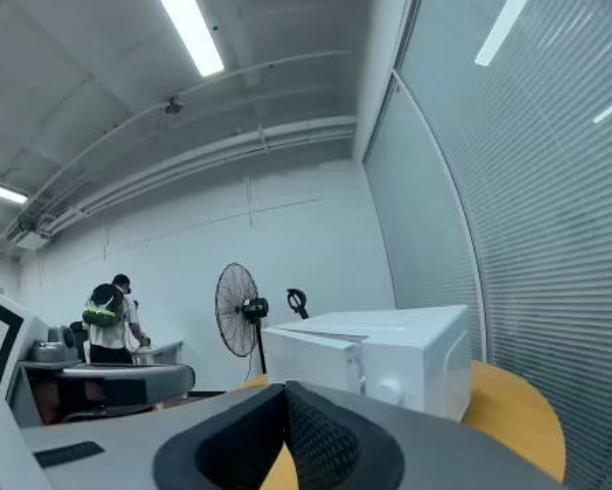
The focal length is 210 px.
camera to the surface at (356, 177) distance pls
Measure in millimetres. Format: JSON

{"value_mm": 2436}

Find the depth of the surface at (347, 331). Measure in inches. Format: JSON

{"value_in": 14.3}

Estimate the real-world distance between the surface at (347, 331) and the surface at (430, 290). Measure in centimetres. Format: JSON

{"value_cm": 118.1}

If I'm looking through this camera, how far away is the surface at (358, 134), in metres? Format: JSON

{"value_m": 2.147}

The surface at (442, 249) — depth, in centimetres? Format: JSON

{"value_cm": 110.5}

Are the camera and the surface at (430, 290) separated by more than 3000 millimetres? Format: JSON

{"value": false}

